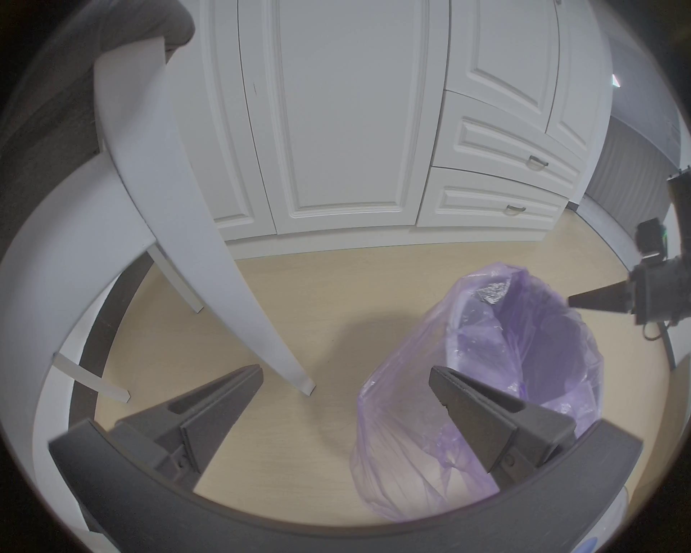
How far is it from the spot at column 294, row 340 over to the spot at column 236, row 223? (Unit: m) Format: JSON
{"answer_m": 0.341}
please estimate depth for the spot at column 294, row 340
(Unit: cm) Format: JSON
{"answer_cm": 38.4}
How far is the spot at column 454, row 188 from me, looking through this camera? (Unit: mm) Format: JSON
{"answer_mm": 441}
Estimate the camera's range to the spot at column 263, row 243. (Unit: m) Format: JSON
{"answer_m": 0.520}
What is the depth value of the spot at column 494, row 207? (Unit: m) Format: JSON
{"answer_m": 0.491}
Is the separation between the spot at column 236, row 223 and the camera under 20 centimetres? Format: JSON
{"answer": false}
